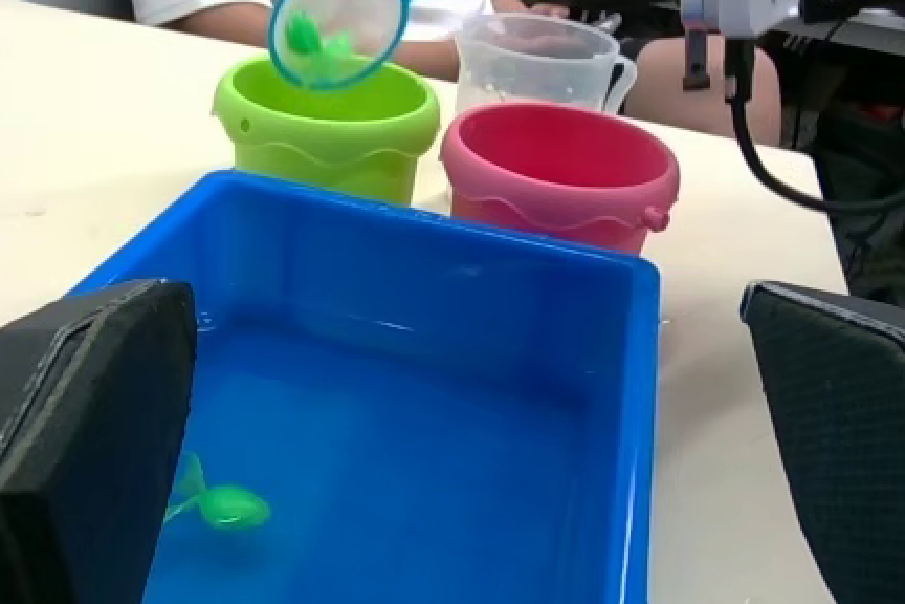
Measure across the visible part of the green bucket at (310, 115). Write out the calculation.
Actual size ~ 10.5 cm
Opposite edges: (217, 95), (432, 143)
Size in the image = sqrt((432 - 217)**2 + (143 - 95)**2) = 220 px
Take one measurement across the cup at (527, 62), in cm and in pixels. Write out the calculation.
Actual size ~ 8.8 cm
Opposite edges: (461, 62), (631, 62)
Size in the image = 631 - 461 = 170 px
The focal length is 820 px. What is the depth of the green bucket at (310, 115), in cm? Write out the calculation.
Distance from the camera = focal length * actual size / size in the image = 820 * 10.5 / 220 = 39.1 cm
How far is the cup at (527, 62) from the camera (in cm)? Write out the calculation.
Distance from the camera = focal length * actual size / size in the image = 820 * 8.8 / 170 = 42.4 cm
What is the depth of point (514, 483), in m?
0.310
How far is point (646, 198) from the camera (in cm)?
35.1
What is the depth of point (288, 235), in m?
0.350
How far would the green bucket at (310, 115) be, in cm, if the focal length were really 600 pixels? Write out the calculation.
Distance from the camera = focal length * actual size / size in the image = 600 * 10.5 / 220 = 28.6 cm
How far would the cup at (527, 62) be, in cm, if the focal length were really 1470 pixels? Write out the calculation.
Distance from the camera = focal length * actual size / size in the image = 1470 * 8.8 / 170 = 76.1 cm
